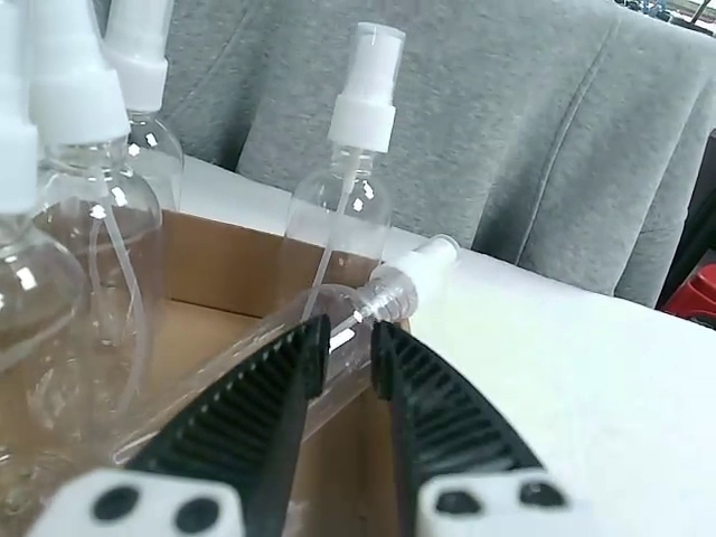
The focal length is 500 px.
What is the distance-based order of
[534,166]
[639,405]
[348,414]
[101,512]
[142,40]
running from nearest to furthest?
[101,512] < [142,40] < [348,414] < [639,405] < [534,166]

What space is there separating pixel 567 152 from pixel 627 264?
96 mm

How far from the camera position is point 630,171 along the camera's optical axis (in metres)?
0.347

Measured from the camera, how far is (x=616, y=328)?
0.359 m

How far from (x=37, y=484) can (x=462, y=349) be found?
0.208 m

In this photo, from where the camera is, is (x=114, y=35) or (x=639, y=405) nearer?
(x=114, y=35)

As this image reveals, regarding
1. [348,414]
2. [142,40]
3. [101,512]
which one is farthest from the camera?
[348,414]

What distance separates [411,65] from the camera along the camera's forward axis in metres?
0.329

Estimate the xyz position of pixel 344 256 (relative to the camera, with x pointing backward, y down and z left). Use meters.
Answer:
(-0.203, -0.005, 0.010)

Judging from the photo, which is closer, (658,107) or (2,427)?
(2,427)

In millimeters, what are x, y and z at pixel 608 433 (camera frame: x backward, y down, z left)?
(-262, 85, -124)

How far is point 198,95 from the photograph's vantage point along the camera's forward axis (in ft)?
1.274

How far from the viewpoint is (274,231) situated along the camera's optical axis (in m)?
0.348

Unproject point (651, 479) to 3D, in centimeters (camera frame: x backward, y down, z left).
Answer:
(-24.3, 10.1, -13.6)

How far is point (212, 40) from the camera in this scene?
365 mm

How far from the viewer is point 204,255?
9.79 inches

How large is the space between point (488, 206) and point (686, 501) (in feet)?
0.745

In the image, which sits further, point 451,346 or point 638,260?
point 638,260

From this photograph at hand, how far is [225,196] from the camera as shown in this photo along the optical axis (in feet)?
1.246

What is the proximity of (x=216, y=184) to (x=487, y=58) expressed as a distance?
0.719 feet

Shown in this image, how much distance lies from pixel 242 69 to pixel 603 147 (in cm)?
26.3

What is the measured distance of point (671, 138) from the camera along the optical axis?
1.108 feet

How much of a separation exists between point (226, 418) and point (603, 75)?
13.08 inches
